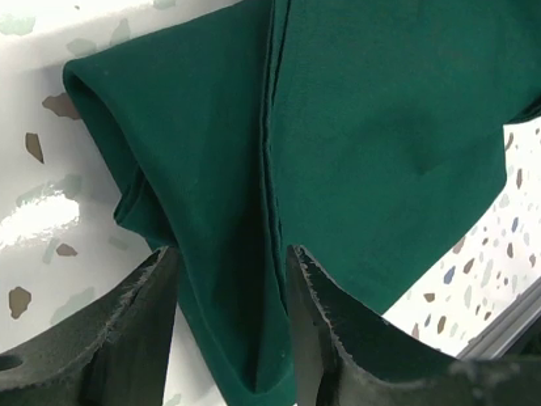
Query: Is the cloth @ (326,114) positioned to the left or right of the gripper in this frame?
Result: Right.
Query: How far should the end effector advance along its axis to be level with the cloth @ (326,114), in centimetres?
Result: 7.4 centimetres.
